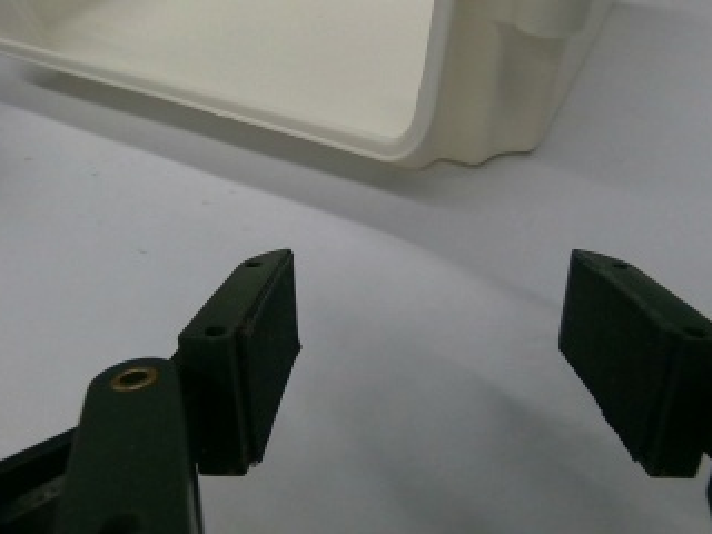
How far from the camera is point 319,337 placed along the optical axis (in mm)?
134

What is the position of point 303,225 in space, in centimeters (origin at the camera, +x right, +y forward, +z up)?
(-1.7, 16.3, 1.4)

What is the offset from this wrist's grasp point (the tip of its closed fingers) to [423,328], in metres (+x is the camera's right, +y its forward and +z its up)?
(0.002, 0.020, -0.010)

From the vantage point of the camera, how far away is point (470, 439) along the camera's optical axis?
0.364 ft

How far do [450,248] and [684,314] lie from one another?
0.084 metres

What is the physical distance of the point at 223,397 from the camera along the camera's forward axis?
0.070 m

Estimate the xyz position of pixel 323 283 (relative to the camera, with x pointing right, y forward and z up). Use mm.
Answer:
(-9, 146, -5)

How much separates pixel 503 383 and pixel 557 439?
0.018 meters

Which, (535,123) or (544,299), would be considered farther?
(535,123)

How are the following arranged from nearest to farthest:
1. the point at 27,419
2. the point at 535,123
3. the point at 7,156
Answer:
the point at 27,419 → the point at 535,123 → the point at 7,156

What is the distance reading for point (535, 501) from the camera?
0.101 meters

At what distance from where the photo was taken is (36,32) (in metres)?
0.260

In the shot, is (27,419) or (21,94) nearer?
(27,419)

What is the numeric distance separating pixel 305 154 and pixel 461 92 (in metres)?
0.068

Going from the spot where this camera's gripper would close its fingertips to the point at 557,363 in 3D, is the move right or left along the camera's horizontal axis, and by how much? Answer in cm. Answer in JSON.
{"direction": "right", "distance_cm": 3.5}

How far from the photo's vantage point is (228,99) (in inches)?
7.04

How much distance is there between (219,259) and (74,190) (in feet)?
0.246

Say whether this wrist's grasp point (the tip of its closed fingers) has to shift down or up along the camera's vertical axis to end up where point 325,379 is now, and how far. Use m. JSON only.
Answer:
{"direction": "down", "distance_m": 0.023}

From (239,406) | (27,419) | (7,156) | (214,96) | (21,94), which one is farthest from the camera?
(21,94)

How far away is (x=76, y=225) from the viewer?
0.578ft

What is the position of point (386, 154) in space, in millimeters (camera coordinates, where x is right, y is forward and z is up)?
(10, 150, 35)

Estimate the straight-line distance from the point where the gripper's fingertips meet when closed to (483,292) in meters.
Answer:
0.033

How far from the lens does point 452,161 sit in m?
0.174

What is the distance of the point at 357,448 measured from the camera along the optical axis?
0.371 ft

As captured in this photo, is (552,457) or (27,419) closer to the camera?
(552,457)

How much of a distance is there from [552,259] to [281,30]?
7.63 inches

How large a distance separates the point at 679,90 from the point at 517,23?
0.116 meters
